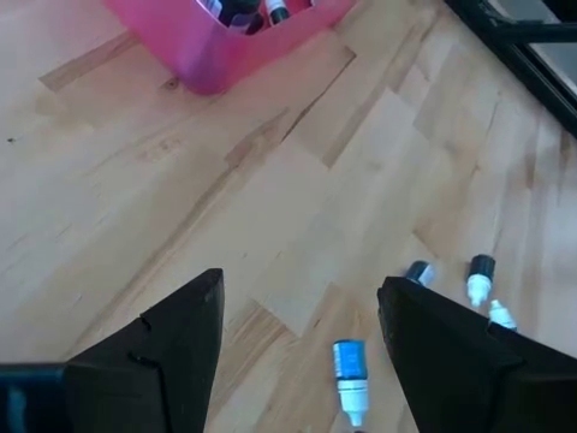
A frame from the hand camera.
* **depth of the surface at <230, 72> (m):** 0.263
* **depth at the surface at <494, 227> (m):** 0.421
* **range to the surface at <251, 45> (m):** 0.252
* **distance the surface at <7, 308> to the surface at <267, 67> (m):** 0.253
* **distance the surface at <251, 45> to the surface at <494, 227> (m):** 0.320
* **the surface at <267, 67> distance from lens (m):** 0.324
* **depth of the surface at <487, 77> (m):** 0.571
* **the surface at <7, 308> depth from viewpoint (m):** 0.165
